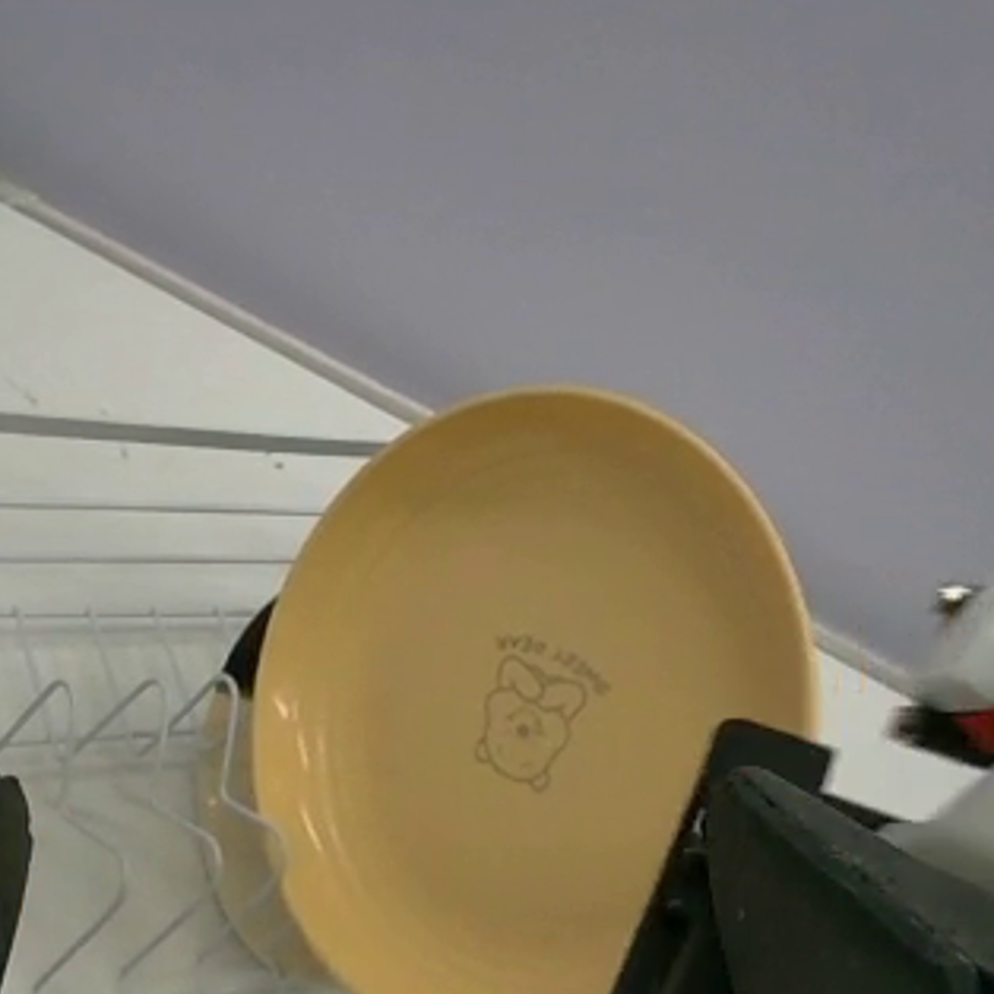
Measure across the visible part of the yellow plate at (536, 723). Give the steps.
Real size ≈ 18.7 cm
Edge pixels: (330, 966), (694, 441)
Apparent size = √((694 - 330)² + (966 - 441)²) = 639 px
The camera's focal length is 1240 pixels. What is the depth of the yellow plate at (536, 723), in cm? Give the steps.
Depth = focal length · real size / apparent size = 1240 · 18.7 / 639 = 36.3 cm
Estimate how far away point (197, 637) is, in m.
0.559
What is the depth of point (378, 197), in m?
0.674
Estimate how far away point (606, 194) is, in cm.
65.0
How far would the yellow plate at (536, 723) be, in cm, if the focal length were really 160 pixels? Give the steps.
Depth = focal length · real size / apparent size = 160 · 18.7 / 639 = 4.7 cm
